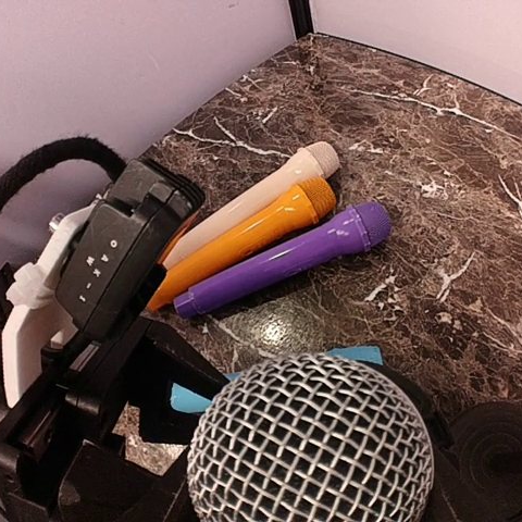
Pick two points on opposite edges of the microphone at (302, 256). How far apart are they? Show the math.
Real size ≈ 23.1 cm
Endpoints: (183, 317), (387, 214)
Size in pixels = √((387 - 183)² + (317 - 214)²) = 229 px
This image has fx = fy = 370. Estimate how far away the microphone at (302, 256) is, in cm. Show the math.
Distance = focal length · real size / size in pixels = 370 · 23.1 / 229 = 37.3 cm
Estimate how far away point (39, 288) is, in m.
0.088
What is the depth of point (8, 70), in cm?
33.3
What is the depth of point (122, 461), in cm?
9.1
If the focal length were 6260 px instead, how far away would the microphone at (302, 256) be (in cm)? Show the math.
Distance = focal length · real size / size in pixels = 6260 · 23.1 / 229 = 631.5 cm
